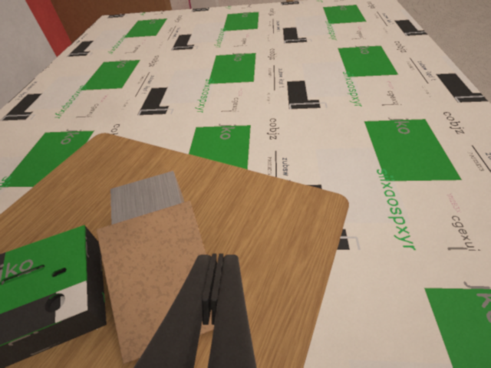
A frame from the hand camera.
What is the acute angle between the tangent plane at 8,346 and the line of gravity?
~1 deg
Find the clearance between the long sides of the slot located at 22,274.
~0.2 inches
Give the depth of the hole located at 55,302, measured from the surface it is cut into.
~0.2 inches
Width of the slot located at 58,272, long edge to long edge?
~0.2 inches
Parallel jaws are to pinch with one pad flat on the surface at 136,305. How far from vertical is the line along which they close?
~26 deg
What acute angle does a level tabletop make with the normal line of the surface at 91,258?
~0 deg
